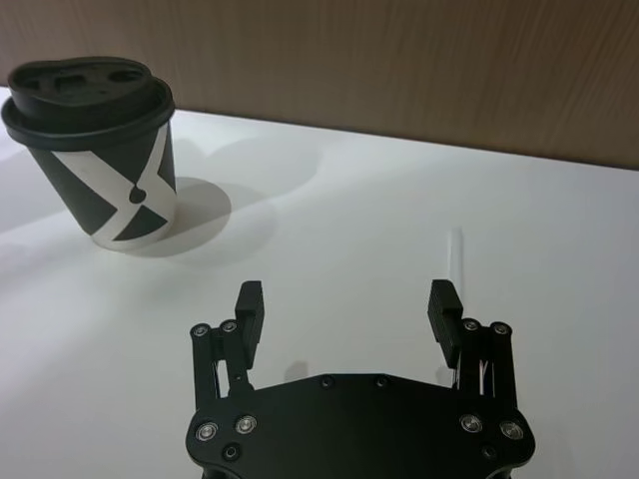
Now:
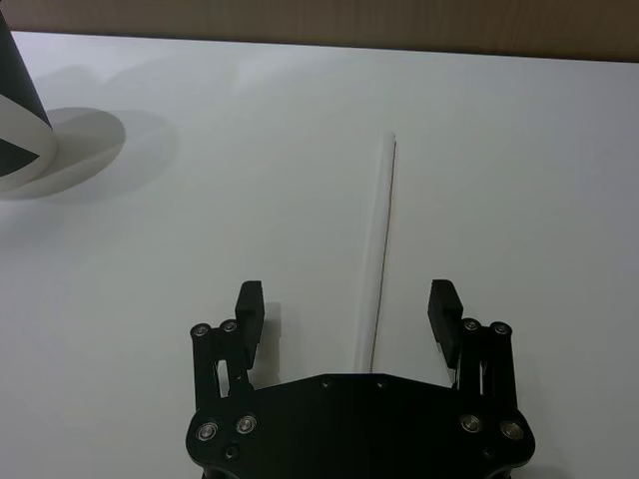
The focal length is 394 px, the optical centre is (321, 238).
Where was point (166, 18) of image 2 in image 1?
[262, 104]
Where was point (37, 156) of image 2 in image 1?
[166, 221]
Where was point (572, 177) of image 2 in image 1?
[621, 276]
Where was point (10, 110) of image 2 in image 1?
[161, 187]
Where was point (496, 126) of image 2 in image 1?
[550, 223]
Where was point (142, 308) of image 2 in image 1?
[256, 364]
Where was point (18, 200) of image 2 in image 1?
[147, 256]
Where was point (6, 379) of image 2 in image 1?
[151, 414]
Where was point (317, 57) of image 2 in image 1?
[389, 147]
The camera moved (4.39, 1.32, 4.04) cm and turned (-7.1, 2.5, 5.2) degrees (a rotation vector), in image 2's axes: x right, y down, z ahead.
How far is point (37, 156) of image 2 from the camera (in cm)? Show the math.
Match in image 1: (166, 221)
Lens distortion: small
Corrected for the turn = (166, 221) rotated by (7.1, -2.5, -5.2) degrees = (141, 186)
Shift in x = 141 - 37 = 104 px
Pixels from centre = 141 - 321 = -180 px
Depth = (focal length * move right - pixels from centre * move ahead) / shift = (394 * 4.39 - (-180) * 4.04) / 104 = (1729.66 - (-727.2)) / 104 = 2456.86 / 104 = 23.6 cm
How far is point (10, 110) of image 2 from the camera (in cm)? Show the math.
Match in image 1: (161, 187)
Lens distortion: small
Corrected for the turn = (161, 187) rotated by (7.1, -2.5, -5.2) degrees = (130, 151)
Shift in x = 130 - 10 = 120 px
Pixels from centre = 130 - 321 = -191 px
Depth = (focal length * move right - pixels from centre * move ahead) / shift = (394 * 4.39 - (-191) * 4.04) / 120 = (1729.66 - (-771.64)) / 120 = 2501.3 / 120 = 20.8 cm
